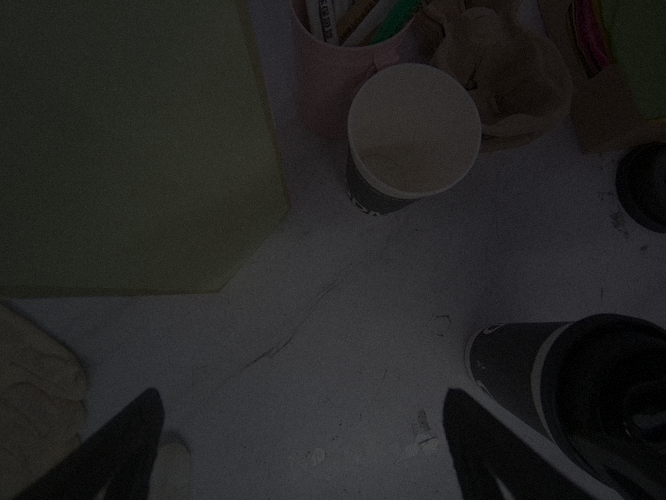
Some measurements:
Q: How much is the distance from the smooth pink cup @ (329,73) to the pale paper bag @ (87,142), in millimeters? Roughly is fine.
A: 188 millimeters
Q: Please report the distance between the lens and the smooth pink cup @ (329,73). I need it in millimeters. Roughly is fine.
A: 215 millimeters
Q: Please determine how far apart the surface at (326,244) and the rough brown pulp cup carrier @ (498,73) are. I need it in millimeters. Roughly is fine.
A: 229 millimeters
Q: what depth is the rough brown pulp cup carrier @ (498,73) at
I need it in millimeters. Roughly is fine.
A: 290 millimeters
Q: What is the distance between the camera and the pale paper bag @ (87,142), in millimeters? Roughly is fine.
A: 69 millimeters
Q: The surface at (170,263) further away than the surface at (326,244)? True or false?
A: false
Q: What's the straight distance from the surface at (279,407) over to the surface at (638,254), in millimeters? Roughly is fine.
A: 388 millimeters
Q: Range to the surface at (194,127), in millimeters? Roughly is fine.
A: 97 millimeters
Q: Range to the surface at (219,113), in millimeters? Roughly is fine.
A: 103 millimeters
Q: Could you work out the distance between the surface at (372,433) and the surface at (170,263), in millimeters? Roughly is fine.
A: 233 millimeters
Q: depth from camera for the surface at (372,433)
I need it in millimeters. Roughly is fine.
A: 270 millimeters
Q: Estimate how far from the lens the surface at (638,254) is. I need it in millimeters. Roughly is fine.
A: 318 millimeters
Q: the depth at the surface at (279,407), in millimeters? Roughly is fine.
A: 265 millimeters
